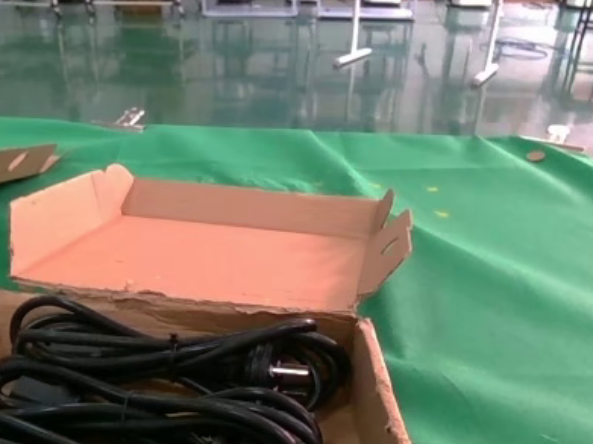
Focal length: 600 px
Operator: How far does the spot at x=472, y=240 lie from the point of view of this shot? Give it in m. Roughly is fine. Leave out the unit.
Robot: 0.51
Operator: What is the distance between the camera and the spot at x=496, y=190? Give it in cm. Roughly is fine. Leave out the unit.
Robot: 60
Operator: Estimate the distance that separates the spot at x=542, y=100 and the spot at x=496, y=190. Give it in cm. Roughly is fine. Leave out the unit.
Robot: 262
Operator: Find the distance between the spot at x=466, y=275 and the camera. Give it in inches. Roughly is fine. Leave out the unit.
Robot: 18
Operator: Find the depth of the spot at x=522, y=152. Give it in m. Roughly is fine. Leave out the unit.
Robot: 0.68
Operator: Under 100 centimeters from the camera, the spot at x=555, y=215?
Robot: yes
